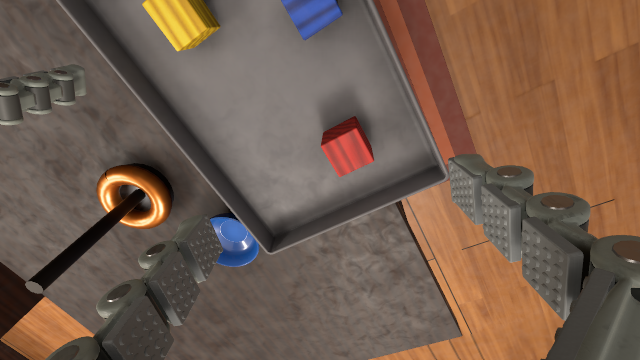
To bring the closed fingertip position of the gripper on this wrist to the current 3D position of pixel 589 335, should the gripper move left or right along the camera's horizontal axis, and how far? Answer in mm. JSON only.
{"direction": "right", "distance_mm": 45}

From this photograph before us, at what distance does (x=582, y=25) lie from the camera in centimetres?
101.9

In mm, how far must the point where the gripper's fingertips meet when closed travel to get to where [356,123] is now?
284

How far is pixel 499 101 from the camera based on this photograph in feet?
3.778

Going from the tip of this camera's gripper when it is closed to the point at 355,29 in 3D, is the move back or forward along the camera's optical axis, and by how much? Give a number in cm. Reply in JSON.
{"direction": "forward", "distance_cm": 24.4}

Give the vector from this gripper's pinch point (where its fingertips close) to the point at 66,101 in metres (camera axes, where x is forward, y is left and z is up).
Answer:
(0.093, 0.204, 0.075)

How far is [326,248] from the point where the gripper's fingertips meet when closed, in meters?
0.442

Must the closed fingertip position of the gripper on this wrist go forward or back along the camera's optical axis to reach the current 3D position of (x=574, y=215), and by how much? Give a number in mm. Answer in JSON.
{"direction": "back", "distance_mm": 66}

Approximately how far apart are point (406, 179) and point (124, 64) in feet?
1.419

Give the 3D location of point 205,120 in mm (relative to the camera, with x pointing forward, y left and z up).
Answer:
(465, 173, 90)

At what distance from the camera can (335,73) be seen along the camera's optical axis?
420 millimetres

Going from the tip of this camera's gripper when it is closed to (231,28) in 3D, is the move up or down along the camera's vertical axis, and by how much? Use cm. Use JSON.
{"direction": "up", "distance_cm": 21.1}

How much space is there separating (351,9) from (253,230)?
0.356m

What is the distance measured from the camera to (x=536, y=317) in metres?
1.678

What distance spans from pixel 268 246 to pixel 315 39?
1.102ft

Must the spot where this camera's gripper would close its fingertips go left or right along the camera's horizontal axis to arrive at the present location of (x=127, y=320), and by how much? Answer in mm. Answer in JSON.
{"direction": "left", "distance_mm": 62}

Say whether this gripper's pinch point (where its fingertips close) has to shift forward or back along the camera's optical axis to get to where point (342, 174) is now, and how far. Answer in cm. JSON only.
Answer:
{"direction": "forward", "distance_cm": 28.2}

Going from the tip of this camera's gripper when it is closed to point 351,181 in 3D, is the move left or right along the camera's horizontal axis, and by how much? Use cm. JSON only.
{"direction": "right", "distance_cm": 4.7}

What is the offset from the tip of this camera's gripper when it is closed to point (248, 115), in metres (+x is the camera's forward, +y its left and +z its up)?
(0.308, 0.110, 0.109)

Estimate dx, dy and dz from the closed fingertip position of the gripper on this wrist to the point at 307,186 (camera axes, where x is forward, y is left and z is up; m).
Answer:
(0.359, 0.025, 0.002)
